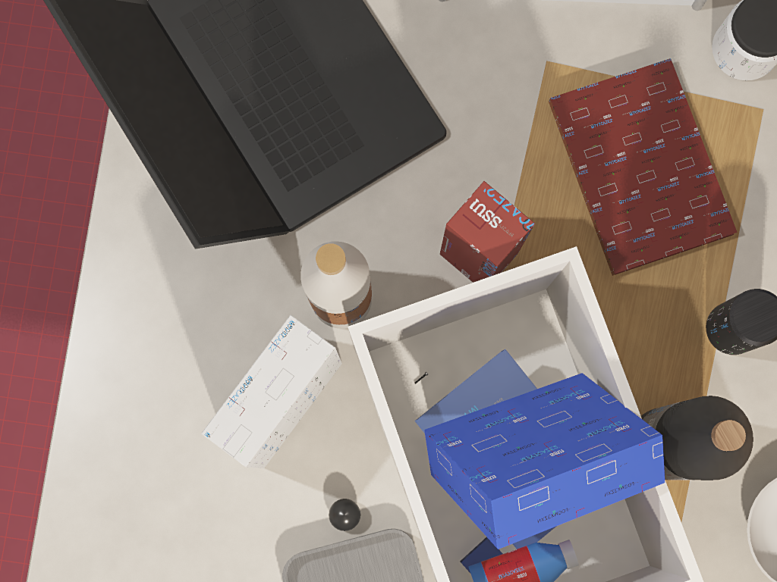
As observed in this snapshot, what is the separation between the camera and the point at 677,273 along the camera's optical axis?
1.633m

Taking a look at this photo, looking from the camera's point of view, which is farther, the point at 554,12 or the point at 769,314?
the point at 554,12

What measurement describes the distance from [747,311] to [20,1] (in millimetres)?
1695

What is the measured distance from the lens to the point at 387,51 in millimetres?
1662

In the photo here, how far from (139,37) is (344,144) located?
280 mm

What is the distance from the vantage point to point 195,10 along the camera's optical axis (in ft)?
5.475

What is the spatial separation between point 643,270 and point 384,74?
405 millimetres

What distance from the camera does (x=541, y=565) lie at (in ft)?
4.711

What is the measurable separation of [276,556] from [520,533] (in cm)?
39.4

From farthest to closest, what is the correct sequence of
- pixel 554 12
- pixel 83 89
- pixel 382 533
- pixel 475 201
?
1. pixel 83 89
2. pixel 554 12
3. pixel 382 533
4. pixel 475 201

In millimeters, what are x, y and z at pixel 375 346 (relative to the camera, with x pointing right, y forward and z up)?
(-15, 1589, -67)

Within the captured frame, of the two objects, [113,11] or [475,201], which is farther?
[113,11]

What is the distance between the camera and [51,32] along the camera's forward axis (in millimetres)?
2601

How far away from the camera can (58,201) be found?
255.3 cm

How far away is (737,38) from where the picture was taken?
1577 mm

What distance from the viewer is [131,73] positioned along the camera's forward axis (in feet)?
5.013

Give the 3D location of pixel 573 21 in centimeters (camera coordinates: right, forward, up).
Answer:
(23.5, 168.0, 34.4)
